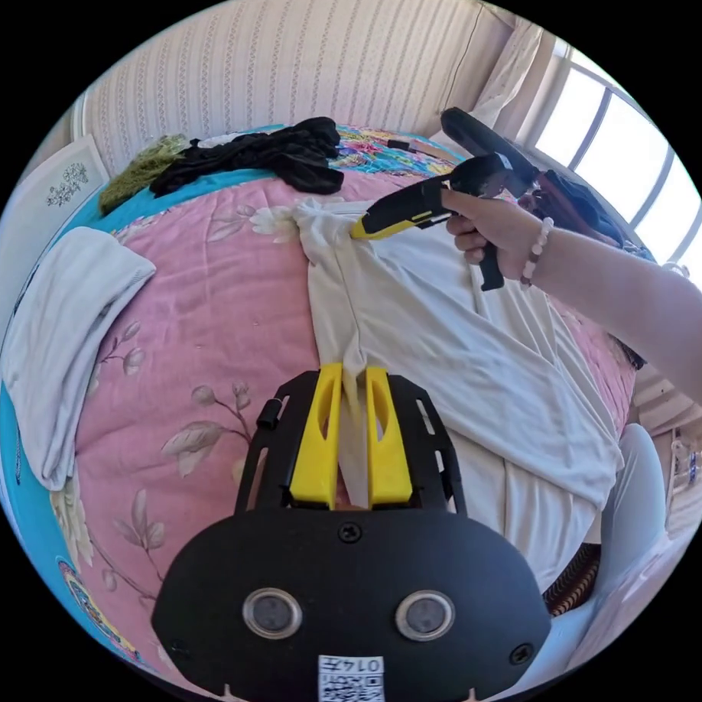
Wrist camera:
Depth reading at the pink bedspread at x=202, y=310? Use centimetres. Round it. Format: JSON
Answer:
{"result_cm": 19}
